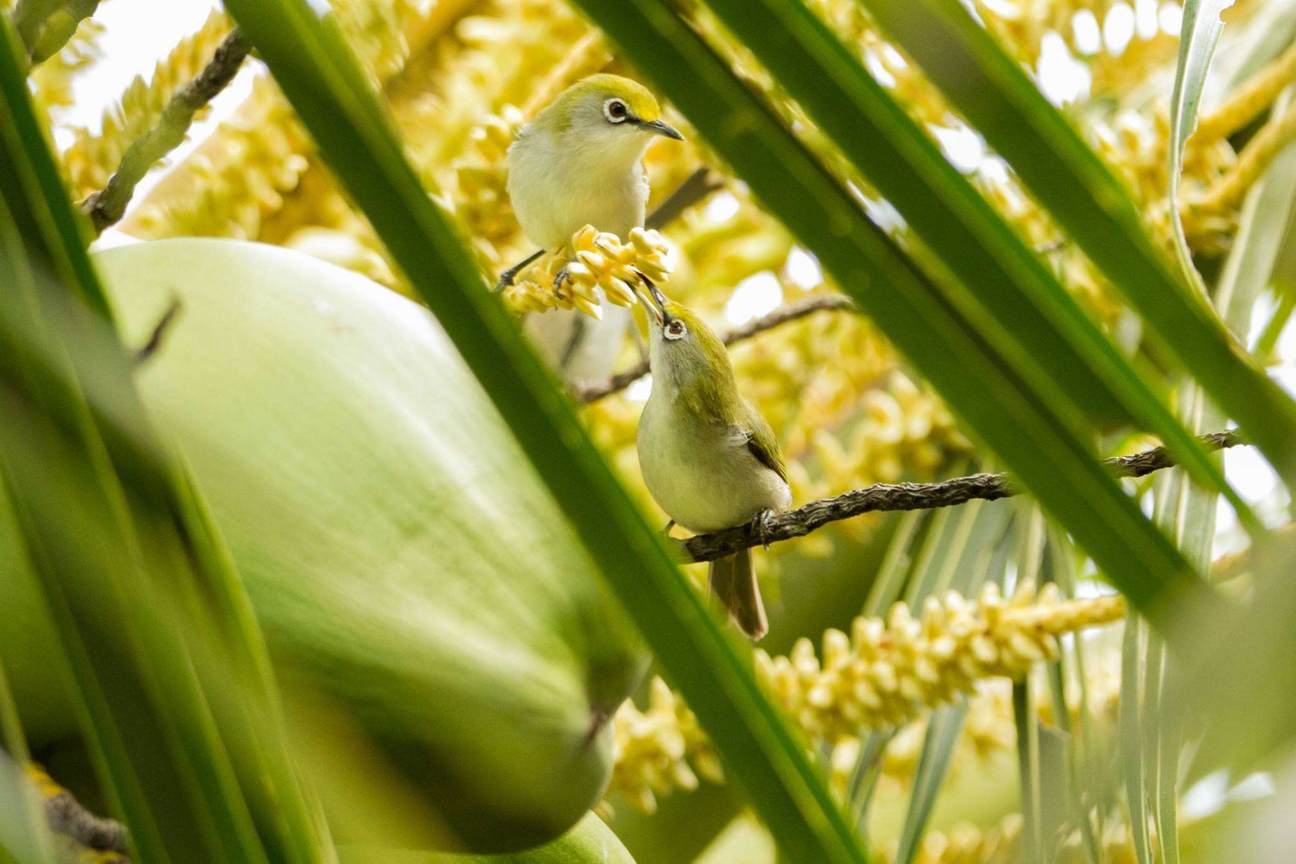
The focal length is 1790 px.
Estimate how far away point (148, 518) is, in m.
0.29
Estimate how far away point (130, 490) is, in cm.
29.5
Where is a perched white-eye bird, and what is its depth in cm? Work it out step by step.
Location: (708, 451)
Edge pixels: (651, 285), (760, 637)
Size in pixels = √((760 - 651)² + (637 - 285)²) = 368 px
True size ≈ 12.0 cm
Depth = focal length · true size / size in pixels = 1790 · 12.0 / 368 = 58.4 cm
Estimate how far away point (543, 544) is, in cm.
40.0
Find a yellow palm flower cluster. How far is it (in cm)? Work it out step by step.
Location: (883, 685)
Edge pixels: (618, 756), (1124, 611)
Size in pixels = √((1124 - 618)² + (756 - 611)²) = 526 px
True size ≈ 15.6 cm
Depth = focal length · true size / size in pixels = 1790 · 15.6 / 526 = 53.1 cm
